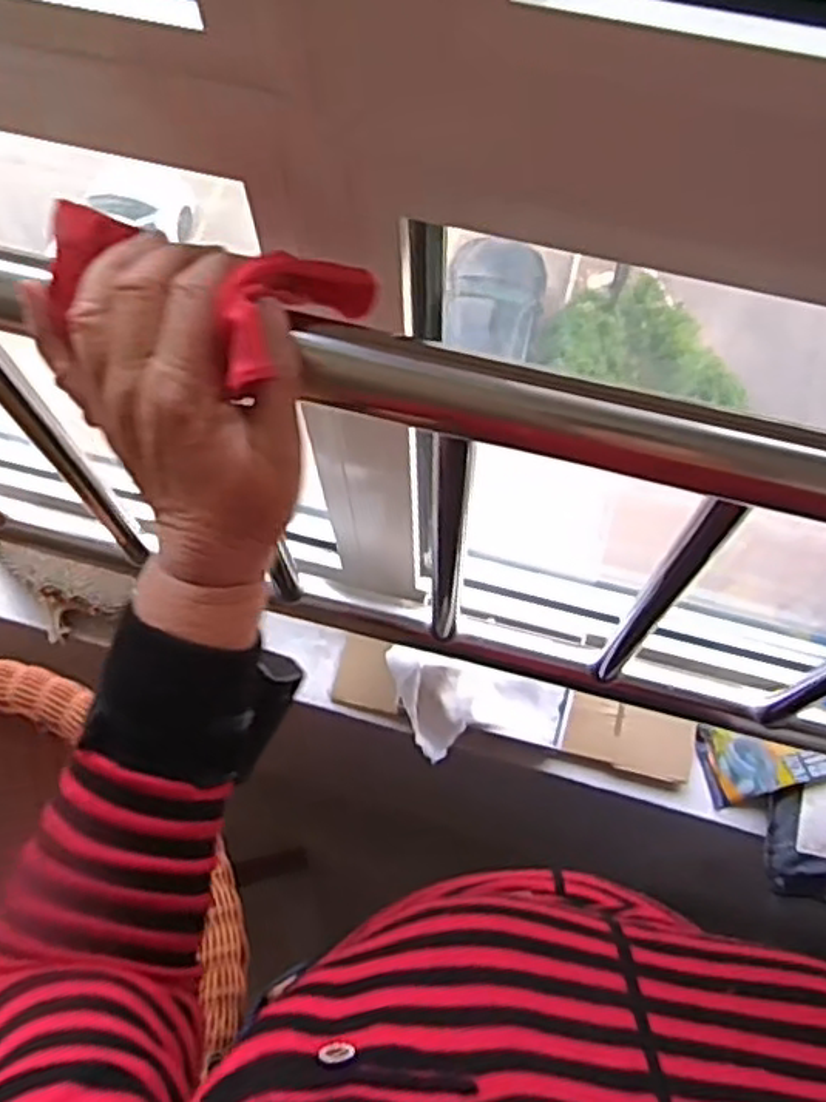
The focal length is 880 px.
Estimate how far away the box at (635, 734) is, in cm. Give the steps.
Endpoints: (561, 722), (693, 758)
Physical span ≈ 12.5 cm
Span in pixels = √((693 − 561)² + (758 − 722)²) = 137 px
Distance from the camera = focal length × physical span ÷ span in pixels = 880 × 12.5 ÷ 137 = 80.3 cm
